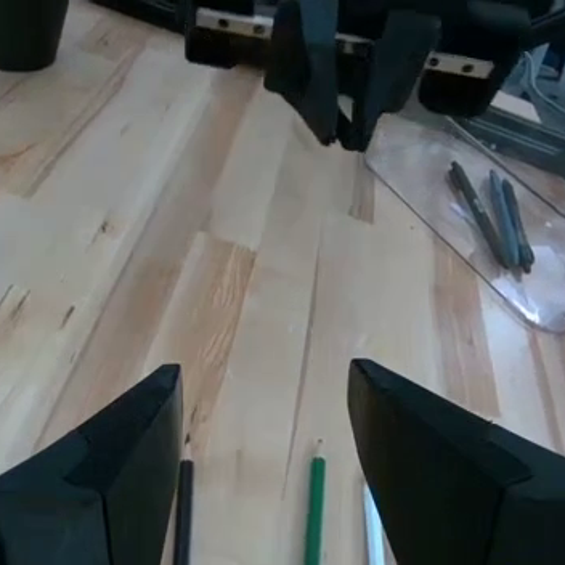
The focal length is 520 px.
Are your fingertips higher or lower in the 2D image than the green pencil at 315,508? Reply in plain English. The fingertips are higher in the 2D image.
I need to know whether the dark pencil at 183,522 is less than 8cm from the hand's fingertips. Nope
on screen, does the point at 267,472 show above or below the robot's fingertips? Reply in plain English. In the picture, the point at 267,472 is below the robot's fingertips.
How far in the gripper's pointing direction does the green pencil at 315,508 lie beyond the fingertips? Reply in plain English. Something like 10.4cm.
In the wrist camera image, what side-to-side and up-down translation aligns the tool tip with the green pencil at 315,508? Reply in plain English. 3.8cm to the right and 12.8cm down to line up with the green pencil at 315,508.
